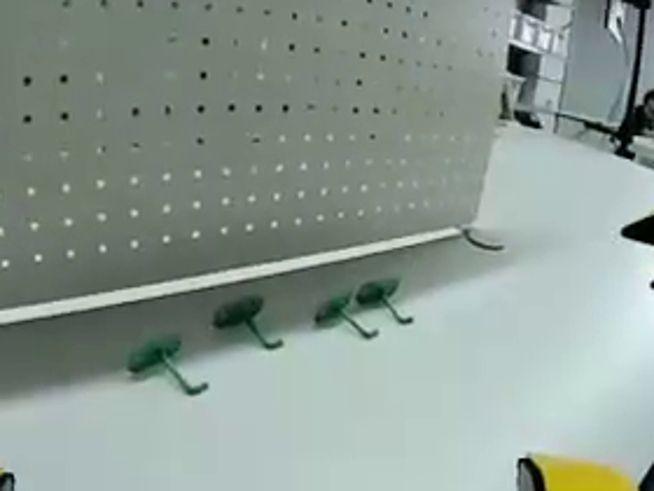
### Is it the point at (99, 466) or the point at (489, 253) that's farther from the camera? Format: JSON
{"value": "point at (489, 253)"}

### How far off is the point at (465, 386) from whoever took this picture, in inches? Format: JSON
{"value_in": 13.5}

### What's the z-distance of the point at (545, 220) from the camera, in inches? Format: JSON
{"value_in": 29.5}

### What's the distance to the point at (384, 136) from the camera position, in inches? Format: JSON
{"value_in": 19.1}

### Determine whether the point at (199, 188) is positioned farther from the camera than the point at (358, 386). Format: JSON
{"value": true}

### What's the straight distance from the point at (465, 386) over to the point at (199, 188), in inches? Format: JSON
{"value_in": 10.0}

